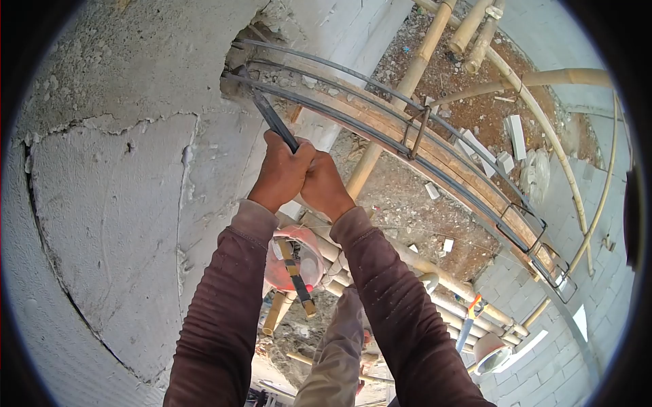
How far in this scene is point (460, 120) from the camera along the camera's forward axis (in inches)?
80.13

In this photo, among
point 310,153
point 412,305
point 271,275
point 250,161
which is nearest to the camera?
point 412,305

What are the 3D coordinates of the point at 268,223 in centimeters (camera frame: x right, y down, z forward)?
(-6.8, 0.5, 26.5)

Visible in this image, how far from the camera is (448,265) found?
2855mm

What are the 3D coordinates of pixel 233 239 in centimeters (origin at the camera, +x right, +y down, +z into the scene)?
(-10.7, 2.5, 24.1)

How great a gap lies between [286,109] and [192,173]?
23.6 centimetres

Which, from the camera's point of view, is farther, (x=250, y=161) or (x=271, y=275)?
(x=271, y=275)

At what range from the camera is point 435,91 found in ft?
6.302

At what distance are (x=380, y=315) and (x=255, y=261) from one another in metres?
0.183

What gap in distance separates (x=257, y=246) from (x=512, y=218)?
0.529 metres

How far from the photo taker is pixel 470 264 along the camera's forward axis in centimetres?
272.7

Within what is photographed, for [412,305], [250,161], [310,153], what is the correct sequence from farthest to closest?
[250,161], [310,153], [412,305]

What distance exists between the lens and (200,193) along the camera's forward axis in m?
0.290

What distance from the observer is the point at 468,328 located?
859 mm

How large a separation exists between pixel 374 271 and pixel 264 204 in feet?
0.553

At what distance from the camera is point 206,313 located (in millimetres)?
210

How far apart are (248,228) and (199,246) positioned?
0.200 metres

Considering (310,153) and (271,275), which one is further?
(271,275)

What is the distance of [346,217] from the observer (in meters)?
0.288

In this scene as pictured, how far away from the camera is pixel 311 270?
670 millimetres

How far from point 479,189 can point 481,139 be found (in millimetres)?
2649

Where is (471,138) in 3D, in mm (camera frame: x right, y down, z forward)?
(1565, -836, 1639)
